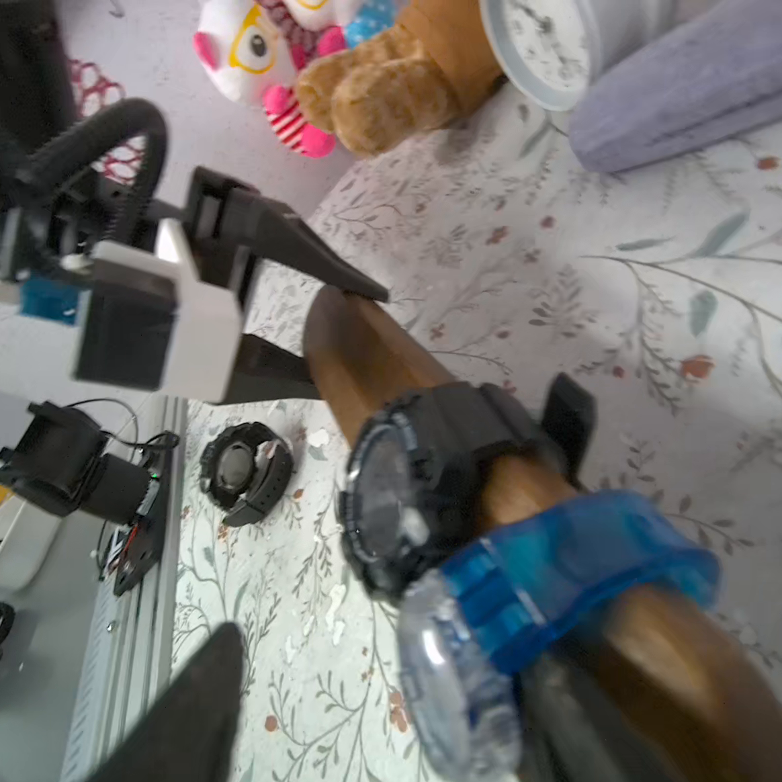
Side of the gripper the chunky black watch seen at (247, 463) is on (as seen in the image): left
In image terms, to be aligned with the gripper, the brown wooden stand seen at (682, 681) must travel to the left.
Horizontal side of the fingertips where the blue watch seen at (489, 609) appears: right
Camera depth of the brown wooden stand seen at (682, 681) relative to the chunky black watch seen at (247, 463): closer.
